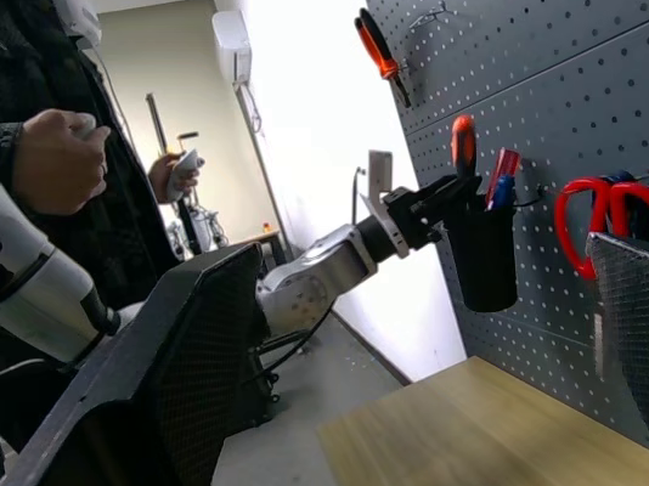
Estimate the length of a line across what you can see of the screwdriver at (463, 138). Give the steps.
Physical size ~ 6.3 cm
Edges: (463, 114), (463, 177)
Size in pixels = 177 - 114 = 63 px
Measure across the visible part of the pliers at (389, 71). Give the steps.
Physical size ~ 15.4 cm
Edges: (359, 13), (408, 107)
Size in pixels = sqrt((408 - 359)**2 + (107 - 13)**2) = 106 px
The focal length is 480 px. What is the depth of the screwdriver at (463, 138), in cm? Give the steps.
Depth = focal length * physical size / size in pixels = 480 * 6.3 / 63 = 48.0 cm
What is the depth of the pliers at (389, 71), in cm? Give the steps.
Depth = focal length * physical size / size in pixels = 480 * 15.4 / 106 = 69.7 cm
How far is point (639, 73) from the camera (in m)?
0.344
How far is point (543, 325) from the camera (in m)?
0.574
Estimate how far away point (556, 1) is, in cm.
39.7
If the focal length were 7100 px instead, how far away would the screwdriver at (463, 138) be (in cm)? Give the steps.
Depth = focal length * physical size / size in pixels = 7100 * 6.3 / 63 = 710.0 cm
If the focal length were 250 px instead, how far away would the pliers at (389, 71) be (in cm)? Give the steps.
Depth = focal length * physical size / size in pixels = 250 * 15.4 / 106 = 36.3 cm
